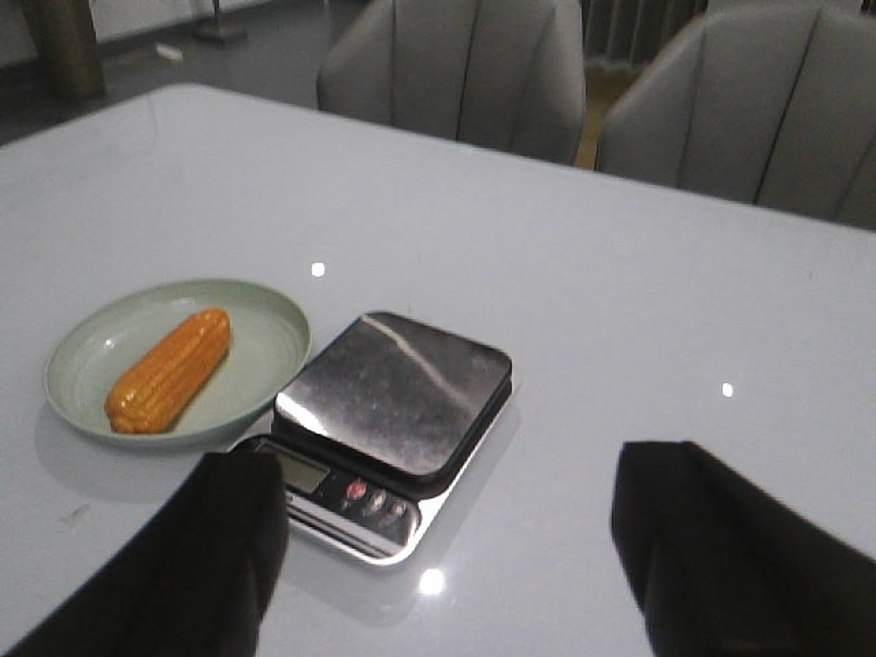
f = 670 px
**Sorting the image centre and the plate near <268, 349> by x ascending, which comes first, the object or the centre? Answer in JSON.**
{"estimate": "the object"}

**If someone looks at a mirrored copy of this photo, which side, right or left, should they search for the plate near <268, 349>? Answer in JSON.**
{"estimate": "right"}

